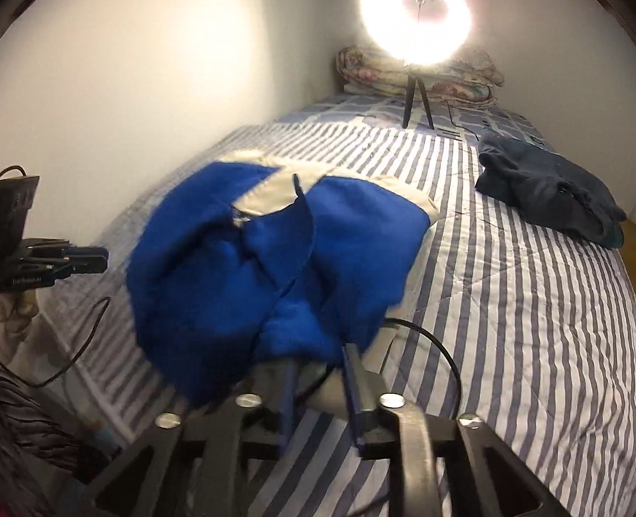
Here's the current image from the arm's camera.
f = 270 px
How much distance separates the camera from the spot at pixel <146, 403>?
188 millimeters.
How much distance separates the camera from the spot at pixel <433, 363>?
195 millimeters.
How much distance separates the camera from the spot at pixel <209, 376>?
173 millimeters.
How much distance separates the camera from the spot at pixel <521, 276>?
247 millimeters.
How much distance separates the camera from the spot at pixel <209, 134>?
632 millimeters.
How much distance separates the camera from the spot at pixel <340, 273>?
185 millimeters.
